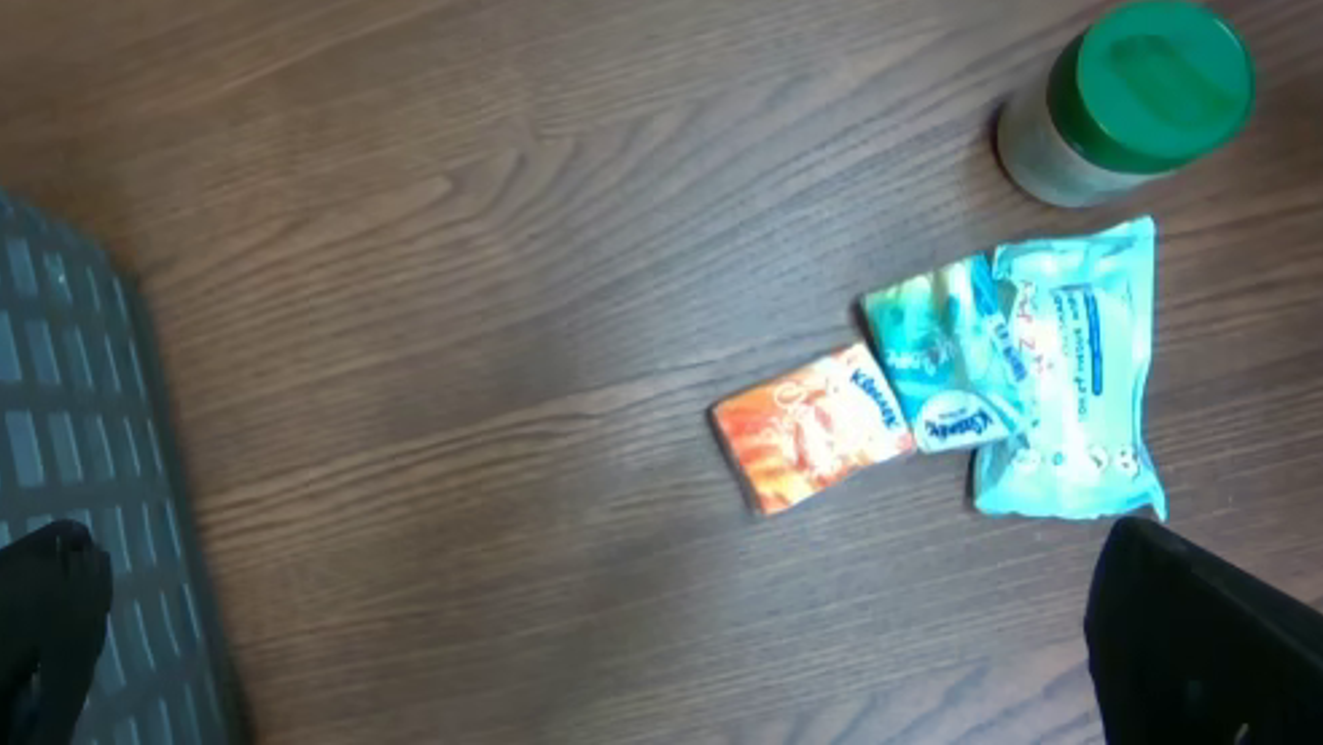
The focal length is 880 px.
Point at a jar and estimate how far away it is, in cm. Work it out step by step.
Location: (1138, 103)
Edges: (1086, 33), (1161, 176)
Span in pixels = √((1161 − 1086)² + (176 − 33)²) = 161 px
True span ≈ 6.2 cm
Distance = focal length × true span ÷ span in pixels = 880 × 6.2 ÷ 161 = 33.9 cm
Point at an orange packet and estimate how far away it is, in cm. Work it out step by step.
Location: (810, 426)
Edges: (736, 463), (890, 393)
Span in pixels = √((890 − 736)² + (463 − 393)²) = 169 px
True span ≈ 7.2 cm
Distance = focal length × true span ÷ span in pixels = 880 × 7.2 ÷ 169 = 37.5 cm
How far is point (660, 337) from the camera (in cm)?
41.7
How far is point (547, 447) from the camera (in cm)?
41.3
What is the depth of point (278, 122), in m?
0.455
